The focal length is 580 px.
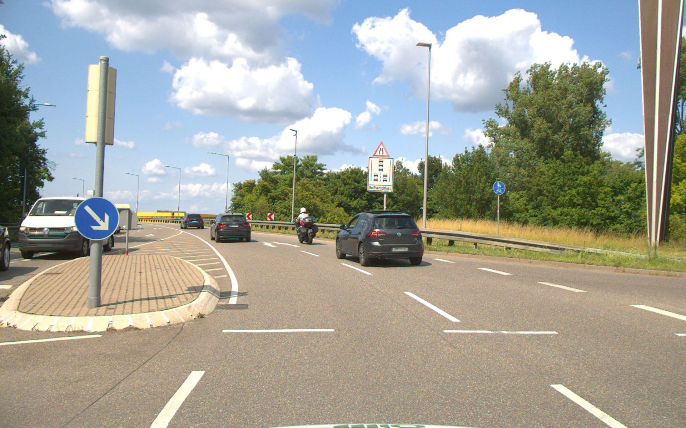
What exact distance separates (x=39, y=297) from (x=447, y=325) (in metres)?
6.50

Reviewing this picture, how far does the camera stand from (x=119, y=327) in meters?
7.63

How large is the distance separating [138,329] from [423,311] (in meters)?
4.12

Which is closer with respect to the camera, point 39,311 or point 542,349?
point 542,349

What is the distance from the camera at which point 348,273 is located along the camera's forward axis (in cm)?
1418

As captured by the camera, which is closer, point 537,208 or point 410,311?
point 410,311

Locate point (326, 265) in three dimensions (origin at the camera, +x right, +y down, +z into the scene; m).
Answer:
(-0.62, 1.47, 16.12)

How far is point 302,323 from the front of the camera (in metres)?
7.90

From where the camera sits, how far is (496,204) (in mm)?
68995

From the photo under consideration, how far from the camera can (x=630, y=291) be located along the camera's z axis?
36.6 feet

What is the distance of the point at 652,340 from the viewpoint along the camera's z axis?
279 inches

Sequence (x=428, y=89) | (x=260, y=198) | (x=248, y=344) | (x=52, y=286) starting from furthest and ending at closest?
(x=260, y=198)
(x=428, y=89)
(x=52, y=286)
(x=248, y=344)

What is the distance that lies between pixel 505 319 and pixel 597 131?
78.8 meters

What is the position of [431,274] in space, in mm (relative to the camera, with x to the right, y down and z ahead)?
(2014, 1474, 14039)

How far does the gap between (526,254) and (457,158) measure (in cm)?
5574

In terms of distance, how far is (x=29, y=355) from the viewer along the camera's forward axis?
604cm

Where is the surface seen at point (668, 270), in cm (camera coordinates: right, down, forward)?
(781, 139, 1408)

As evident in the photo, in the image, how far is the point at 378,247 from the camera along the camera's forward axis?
1510 centimetres

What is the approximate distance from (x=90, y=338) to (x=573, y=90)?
7871 cm

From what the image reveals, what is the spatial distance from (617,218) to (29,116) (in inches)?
2307

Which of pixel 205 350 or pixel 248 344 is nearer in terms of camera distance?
pixel 205 350

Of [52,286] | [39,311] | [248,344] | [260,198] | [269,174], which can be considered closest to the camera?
[248,344]

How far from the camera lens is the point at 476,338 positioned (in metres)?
7.10
